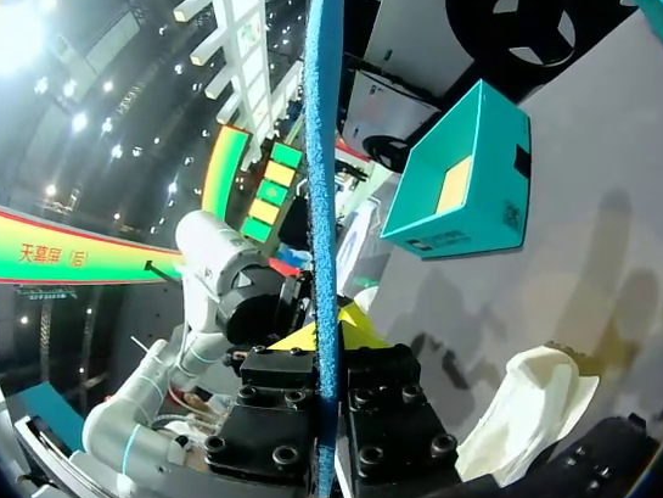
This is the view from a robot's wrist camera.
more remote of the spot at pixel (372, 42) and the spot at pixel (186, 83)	The spot at pixel (186, 83).
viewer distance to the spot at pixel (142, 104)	12.5 feet.
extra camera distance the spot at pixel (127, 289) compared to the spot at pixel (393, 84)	12.0 feet.
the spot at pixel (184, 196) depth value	21.6 feet.
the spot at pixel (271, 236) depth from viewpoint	23.5 feet.
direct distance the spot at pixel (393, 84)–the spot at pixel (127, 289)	26.0 feet.
